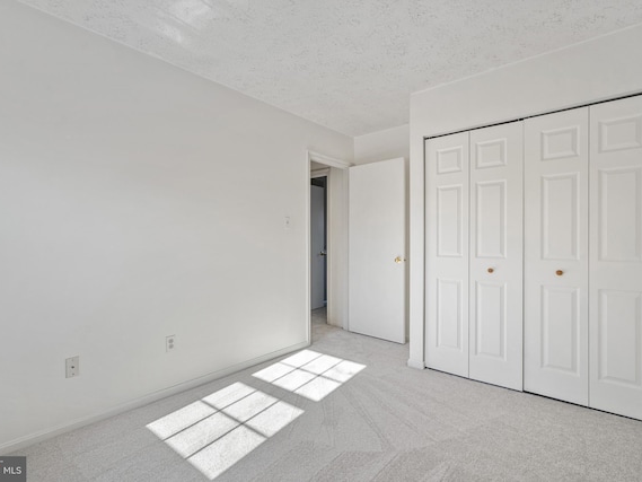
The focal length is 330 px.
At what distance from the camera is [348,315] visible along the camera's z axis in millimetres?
4434

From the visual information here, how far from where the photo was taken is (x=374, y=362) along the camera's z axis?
3.28 meters

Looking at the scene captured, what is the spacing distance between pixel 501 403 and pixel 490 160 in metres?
1.90

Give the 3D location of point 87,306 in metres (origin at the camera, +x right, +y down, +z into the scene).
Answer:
(-1.53, 0.43, 2.11)

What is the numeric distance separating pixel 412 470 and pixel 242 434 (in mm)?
1011

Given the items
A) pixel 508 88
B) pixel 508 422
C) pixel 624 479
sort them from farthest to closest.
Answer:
pixel 508 88 → pixel 508 422 → pixel 624 479

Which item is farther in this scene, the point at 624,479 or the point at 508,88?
the point at 508,88

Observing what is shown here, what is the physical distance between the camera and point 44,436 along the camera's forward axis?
1.93 metres

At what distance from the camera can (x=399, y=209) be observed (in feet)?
12.9

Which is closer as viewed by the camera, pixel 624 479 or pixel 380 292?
pixel 624 479

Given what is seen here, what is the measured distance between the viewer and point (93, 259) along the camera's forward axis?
214 centimetres

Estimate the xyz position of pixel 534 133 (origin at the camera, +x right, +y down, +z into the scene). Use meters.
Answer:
(1.65, -0.83, 2.63)

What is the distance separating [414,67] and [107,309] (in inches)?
115

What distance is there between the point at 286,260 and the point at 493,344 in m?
2.06

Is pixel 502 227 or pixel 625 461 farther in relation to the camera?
pixel 502 227

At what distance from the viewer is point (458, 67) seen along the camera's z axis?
272cm

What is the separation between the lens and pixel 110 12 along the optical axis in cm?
198

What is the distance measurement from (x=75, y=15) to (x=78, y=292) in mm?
1728

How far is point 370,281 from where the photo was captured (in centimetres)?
418

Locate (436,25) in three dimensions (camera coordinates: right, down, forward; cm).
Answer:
(74, -140, 218)

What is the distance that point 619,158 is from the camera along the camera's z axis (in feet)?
7.61

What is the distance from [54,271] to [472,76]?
3.44m

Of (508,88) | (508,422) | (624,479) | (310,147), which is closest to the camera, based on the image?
(624,479)
